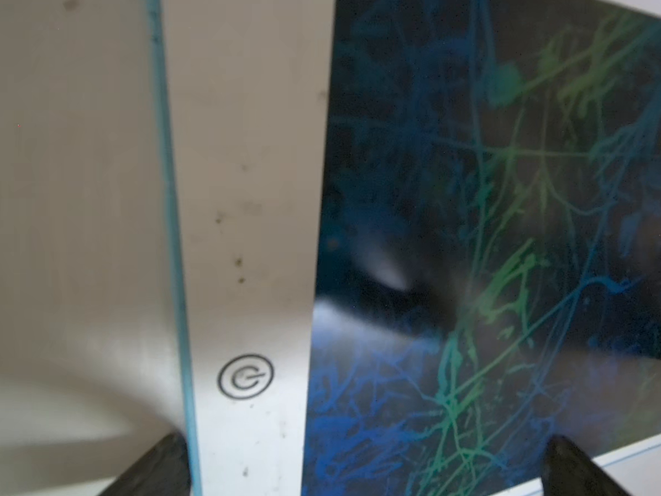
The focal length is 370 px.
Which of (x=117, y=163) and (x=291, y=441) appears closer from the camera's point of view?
(x=117, y=163)

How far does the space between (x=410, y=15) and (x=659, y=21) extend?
2.80 inches

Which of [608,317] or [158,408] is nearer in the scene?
[158,408]

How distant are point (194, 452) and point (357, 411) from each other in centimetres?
4.5

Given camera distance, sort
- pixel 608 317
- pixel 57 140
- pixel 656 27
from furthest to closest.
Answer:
pixel 608 317 → pixel 656 27 → pixel 57 140

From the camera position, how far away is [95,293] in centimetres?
7.8

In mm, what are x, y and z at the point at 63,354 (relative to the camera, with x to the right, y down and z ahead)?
(-54, 20, 81)

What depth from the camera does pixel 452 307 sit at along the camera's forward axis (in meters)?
0.107

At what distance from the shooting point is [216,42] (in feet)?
0.221

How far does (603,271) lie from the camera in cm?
11.8

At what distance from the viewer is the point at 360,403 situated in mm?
112

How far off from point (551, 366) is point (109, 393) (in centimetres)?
14.0

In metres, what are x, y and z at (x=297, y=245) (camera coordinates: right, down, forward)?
(-0.007, -0.001, 0.086)

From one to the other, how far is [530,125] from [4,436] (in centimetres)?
13.5

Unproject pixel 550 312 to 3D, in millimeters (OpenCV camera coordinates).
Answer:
(75, 20, 119)

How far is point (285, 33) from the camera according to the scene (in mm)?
69

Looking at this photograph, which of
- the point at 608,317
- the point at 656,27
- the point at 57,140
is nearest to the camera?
the point at 57,140

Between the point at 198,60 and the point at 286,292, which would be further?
the point at 286,292

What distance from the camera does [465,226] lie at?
96mm

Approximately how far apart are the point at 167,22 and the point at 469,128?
63 mm

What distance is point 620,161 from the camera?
0.100m

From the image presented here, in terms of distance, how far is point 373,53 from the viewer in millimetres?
73

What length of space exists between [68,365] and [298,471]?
0.230 ft
